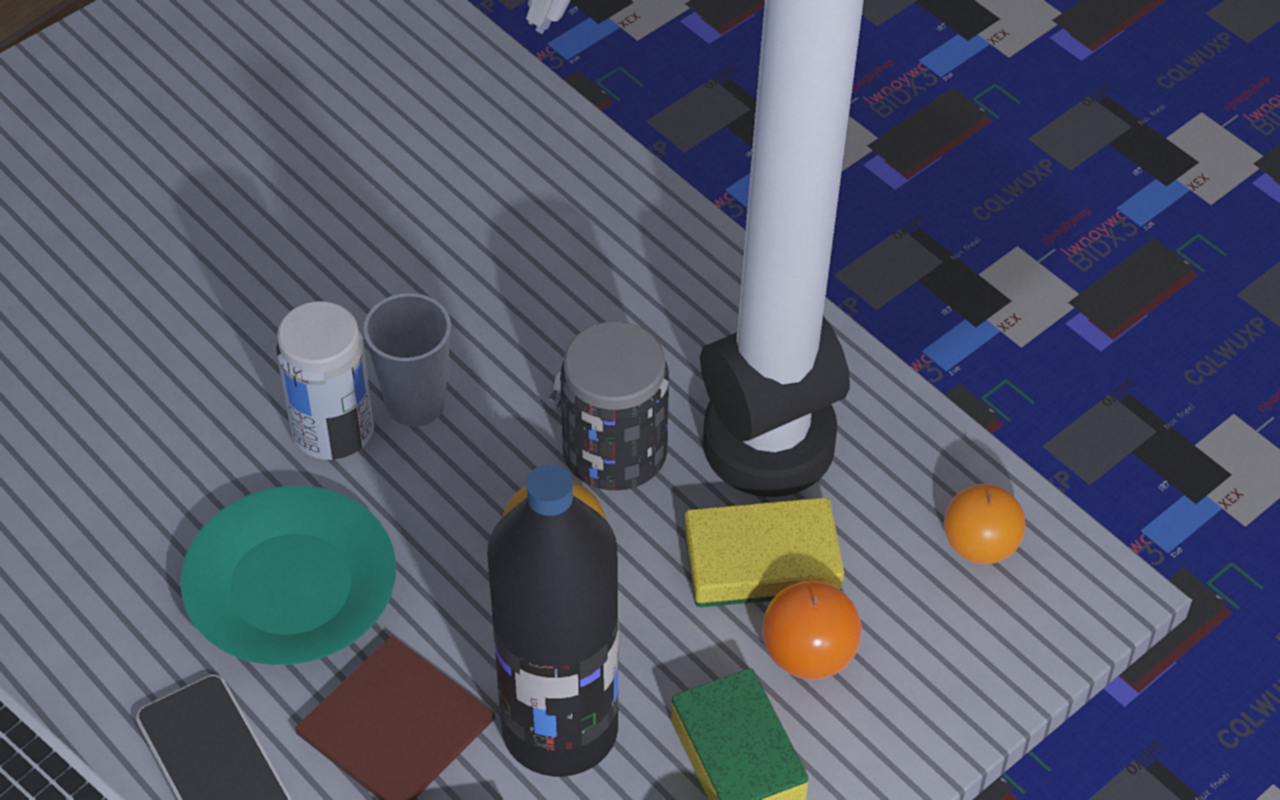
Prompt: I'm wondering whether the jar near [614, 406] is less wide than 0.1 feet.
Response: no

